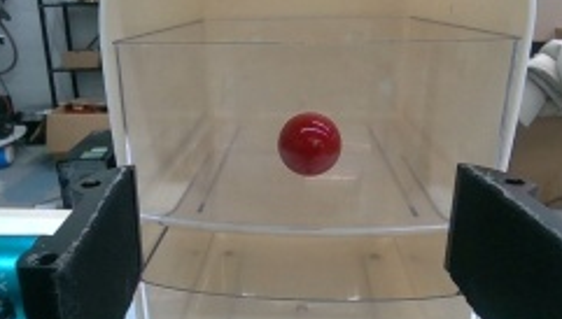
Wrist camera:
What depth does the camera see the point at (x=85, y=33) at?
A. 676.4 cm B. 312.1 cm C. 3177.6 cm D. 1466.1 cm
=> B
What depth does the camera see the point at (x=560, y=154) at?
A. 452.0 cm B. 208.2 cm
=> B
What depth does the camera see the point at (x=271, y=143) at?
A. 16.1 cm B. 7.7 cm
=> A
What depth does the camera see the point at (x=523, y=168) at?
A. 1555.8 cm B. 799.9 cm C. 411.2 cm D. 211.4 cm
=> D
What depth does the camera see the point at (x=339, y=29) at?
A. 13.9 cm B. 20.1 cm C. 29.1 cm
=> C
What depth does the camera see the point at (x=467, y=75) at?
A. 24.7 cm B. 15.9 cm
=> B
